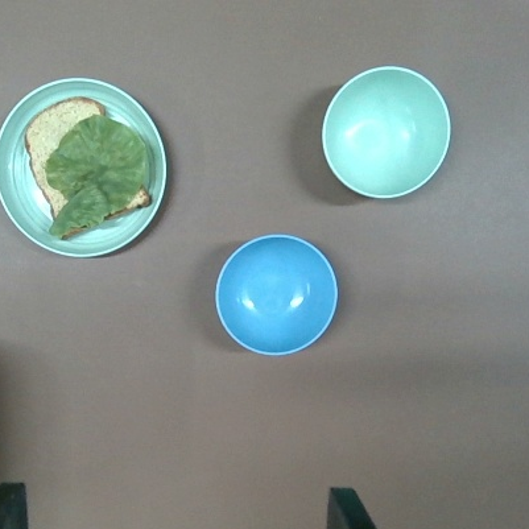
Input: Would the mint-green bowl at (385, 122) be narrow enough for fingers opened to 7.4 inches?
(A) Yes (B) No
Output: A
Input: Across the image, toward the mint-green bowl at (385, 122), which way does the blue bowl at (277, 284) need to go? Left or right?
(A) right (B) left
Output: A
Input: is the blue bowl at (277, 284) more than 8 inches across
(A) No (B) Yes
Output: A
